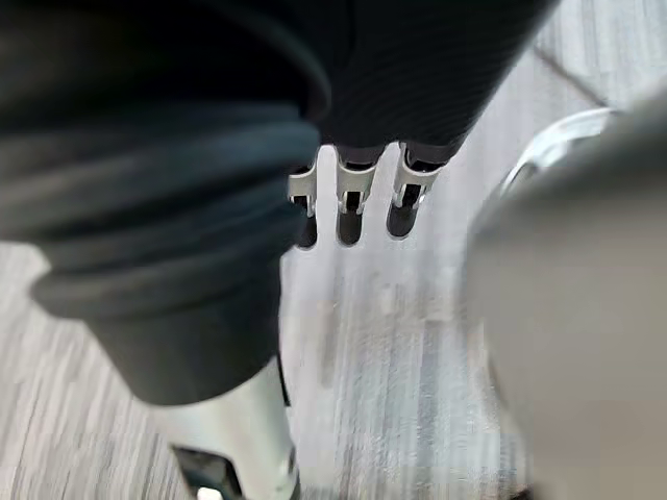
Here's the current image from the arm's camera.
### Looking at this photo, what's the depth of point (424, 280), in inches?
20.7 in.

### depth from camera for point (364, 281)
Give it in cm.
56.1 cm.

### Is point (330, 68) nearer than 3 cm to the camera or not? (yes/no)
No.

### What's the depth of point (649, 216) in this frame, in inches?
4.7 in.

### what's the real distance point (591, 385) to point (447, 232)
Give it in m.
0.394 m.

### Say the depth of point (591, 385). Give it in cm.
15.5 cm.

